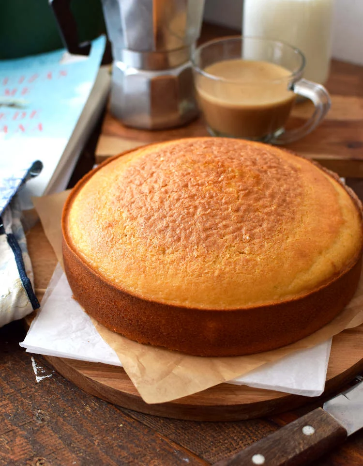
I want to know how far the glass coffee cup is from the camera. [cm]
65 cm
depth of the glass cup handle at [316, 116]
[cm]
66 cm
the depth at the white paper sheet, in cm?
51 cm
